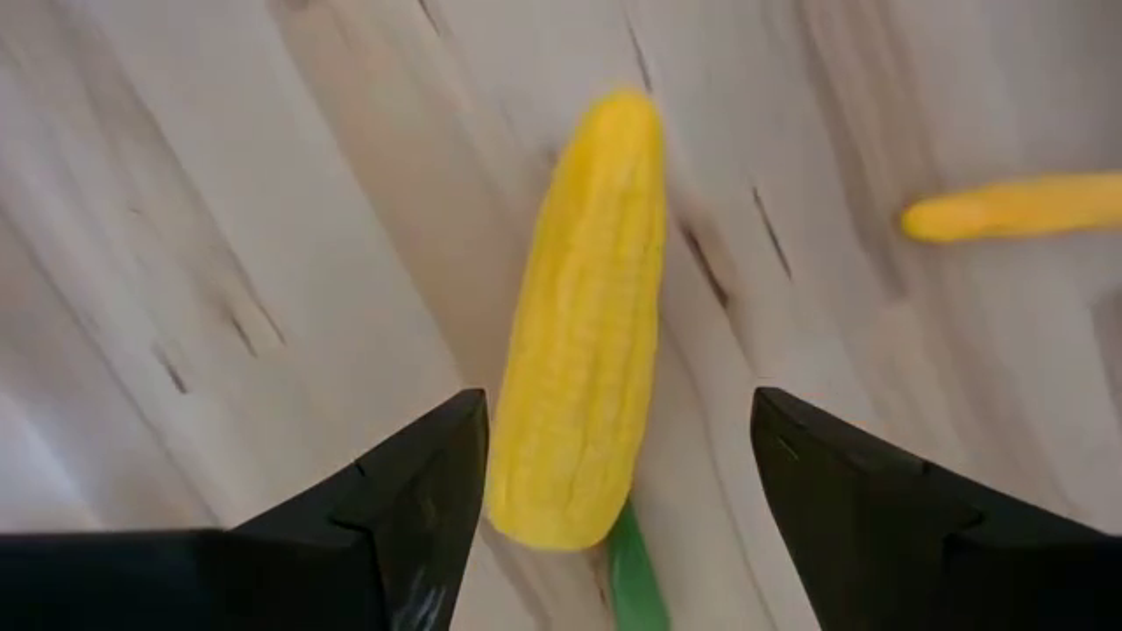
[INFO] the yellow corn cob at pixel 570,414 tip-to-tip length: 11 cm
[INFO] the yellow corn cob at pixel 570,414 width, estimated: 3 cm
